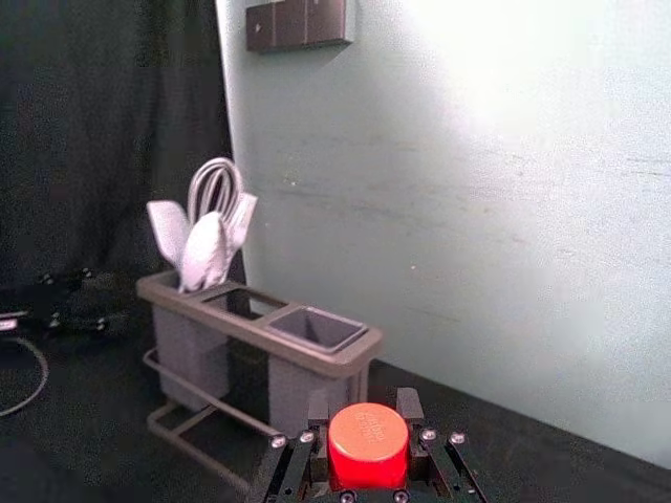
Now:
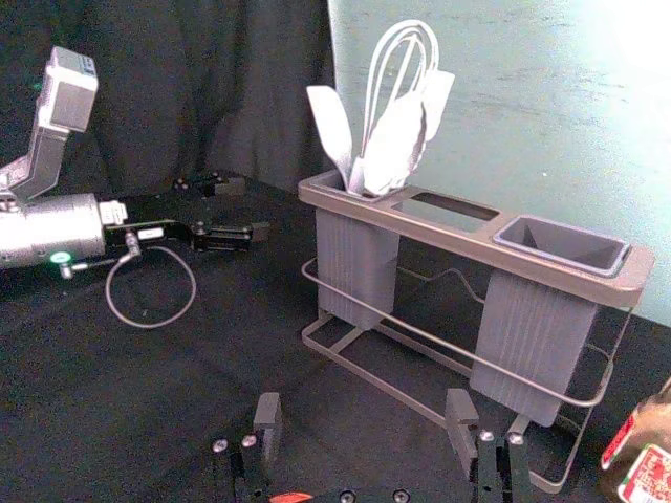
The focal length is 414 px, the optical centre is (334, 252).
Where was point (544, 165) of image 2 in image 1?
[412, 260]
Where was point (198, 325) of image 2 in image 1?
[48, 415]
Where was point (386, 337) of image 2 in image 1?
[229, 419]
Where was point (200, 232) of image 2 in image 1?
[53, 323]
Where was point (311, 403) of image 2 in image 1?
[137, 486]
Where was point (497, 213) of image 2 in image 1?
[285, 304]
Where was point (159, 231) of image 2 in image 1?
[13, 322]
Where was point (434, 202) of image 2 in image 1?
[246, 296]
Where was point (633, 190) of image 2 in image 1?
[480, 281]
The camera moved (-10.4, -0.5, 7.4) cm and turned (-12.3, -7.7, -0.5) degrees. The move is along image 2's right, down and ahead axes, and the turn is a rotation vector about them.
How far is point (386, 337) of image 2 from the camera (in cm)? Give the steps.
Match in image 1: (229, 419)
Lens distortion: small
Corrected for the turn = (229, 419) rotated by (12.3, 7.7, 0.5) degrees = (290, 319)
Parallax in x = 290 - 386 = -96 px
Pixels from centre = 290 - 334 = -44 px
Depth = (focal length · move right - pixels from centre · move ahead) / parallax = (414 · (-10.4) - (-44) · 7.4) / (-96) = (-4305.6 - (-325.6)) / (-96) = -3980 / (-96) = 41.5 cm
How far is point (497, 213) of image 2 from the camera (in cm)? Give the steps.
Match in image 1: (285, 304)
Lens distortion: small
Corrected for the turn = (285, 304) rotated by (12.3, 7.7, 0.5) degrees = (341, 214)
Parallax in x = 341 - 497 = -156 px
Pixels from centre = 341 - 334 = 7 px
Depth = (focal length · move right - pixels from centre · move ahead) / parallax = (414 · (-10.4) - 7 · 7.4) / (-156) = (-4305.6 - 51.8) / (-156) = -4357.4 / (-156) = 27.9 cm
